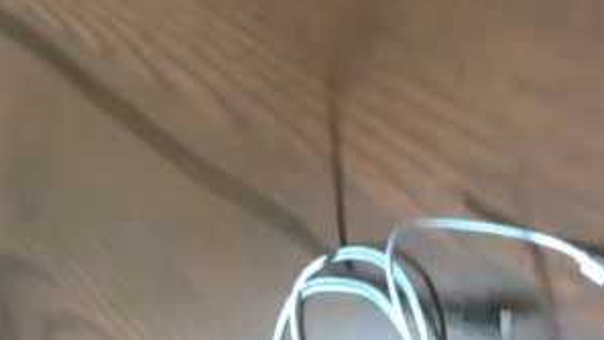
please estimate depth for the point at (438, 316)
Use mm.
368 millimetres.
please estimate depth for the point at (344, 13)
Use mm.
432 millimetres.
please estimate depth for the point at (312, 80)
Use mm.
437 millimetres.
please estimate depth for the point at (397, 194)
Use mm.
393 millimetres.
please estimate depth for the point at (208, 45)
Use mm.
491 millimetres.
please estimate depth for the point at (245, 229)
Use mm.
445 millimetres.
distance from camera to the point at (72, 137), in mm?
555 millimetres.
